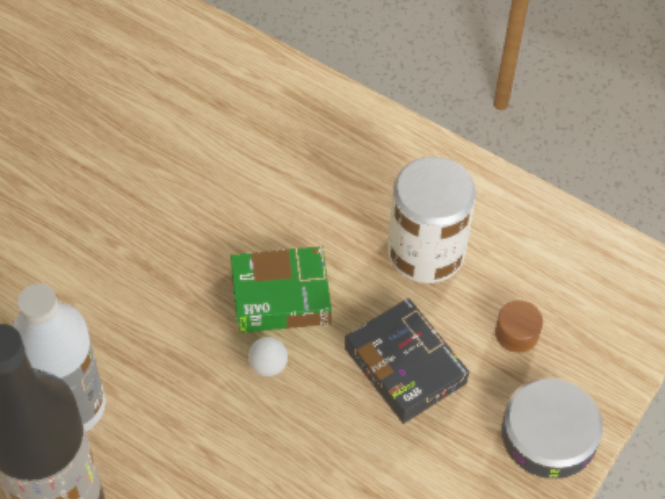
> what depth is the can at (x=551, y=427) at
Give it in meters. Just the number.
1.26
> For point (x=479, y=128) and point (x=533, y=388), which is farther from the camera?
point (x=479, y=128)
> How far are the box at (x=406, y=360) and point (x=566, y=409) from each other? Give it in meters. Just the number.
0.15
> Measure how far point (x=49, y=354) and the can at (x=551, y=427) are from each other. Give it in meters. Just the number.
0.43
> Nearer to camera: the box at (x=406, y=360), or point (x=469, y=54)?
box at (x=406, y=360)
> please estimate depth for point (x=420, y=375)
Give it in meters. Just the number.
1.29
